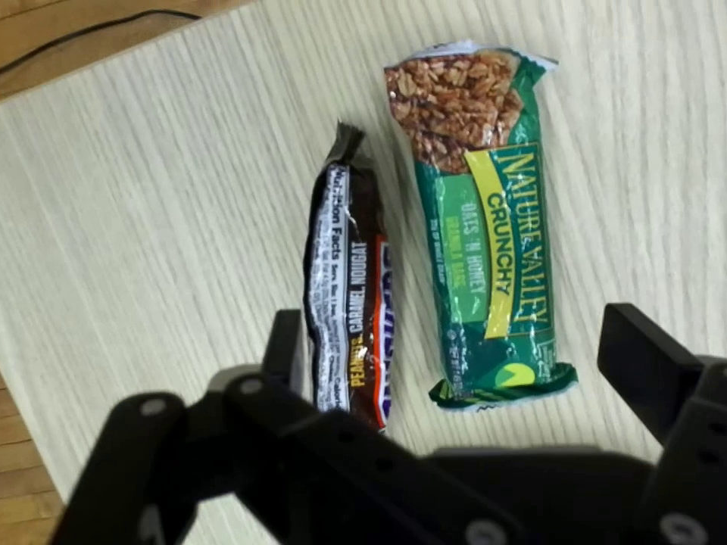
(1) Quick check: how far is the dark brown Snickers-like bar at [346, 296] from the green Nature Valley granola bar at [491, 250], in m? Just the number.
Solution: 0.054
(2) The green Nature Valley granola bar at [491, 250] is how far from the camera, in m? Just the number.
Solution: 0.193
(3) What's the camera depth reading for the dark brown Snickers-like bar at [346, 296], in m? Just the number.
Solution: 0.202
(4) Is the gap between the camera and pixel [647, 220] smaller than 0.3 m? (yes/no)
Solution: Yes
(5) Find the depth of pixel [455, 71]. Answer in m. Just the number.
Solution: 0.185
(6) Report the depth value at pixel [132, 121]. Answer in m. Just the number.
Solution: 0.215
